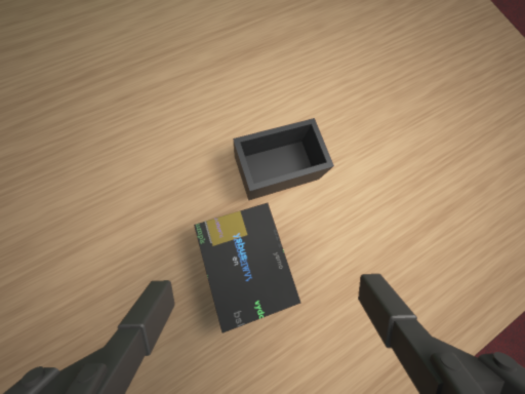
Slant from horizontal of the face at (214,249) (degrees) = 0
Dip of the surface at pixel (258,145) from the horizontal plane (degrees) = 90
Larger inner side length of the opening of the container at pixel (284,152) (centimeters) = 11
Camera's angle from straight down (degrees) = 14
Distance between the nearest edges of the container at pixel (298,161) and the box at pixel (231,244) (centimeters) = 2
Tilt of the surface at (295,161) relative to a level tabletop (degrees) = 0
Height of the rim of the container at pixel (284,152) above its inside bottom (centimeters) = 5
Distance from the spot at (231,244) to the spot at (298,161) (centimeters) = 17
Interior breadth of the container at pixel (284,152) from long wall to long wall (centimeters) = 6
